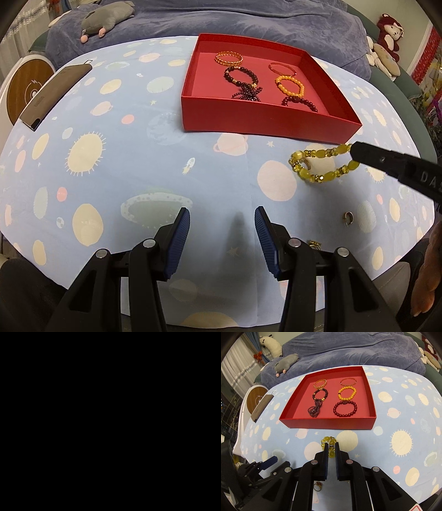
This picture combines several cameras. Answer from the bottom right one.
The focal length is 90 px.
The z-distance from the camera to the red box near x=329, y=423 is 18.5 centimetres.
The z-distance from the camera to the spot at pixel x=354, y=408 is 21.9 centimetres.
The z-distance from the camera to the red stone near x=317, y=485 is 15.0 centimetres.
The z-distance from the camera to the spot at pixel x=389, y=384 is 23.9 centimetres.
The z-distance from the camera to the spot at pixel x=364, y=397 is 23.3 centimetres.
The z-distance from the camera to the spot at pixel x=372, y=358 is 56.8 centimetres.
